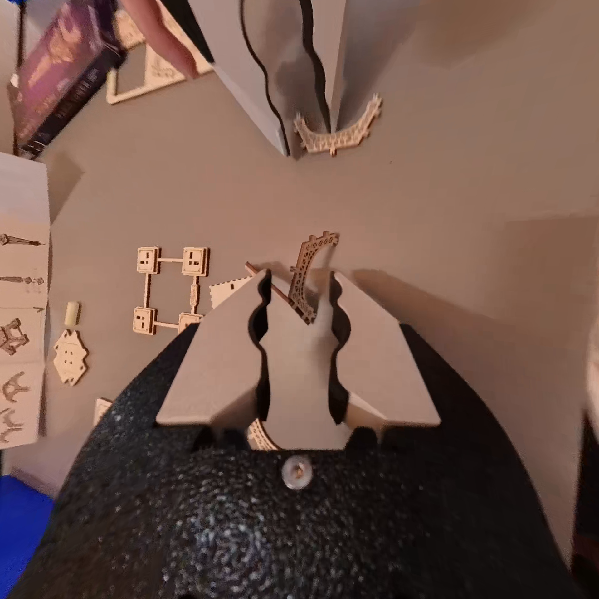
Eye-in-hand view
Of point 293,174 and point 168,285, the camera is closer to point 293,174.
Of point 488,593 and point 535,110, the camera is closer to point 488,593.
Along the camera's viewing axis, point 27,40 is 33.3 cm out.
